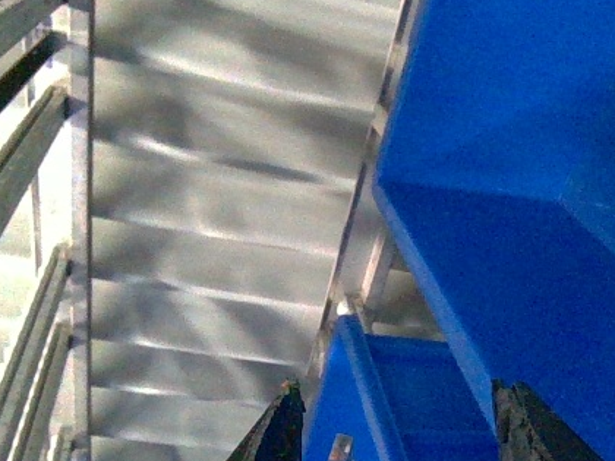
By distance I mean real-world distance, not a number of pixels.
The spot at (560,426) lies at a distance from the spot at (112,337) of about 114.8 centimeters.
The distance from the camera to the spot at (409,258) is 37.6 centimeters.
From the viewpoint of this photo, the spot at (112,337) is 113.6 centimeters away.
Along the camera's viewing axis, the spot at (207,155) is 96.6 centimeters out.
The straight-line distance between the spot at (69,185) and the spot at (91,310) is 25.0 centimeters.
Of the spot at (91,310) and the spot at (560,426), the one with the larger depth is the spot at (91,310).
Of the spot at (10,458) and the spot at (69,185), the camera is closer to the spot at (10,458).
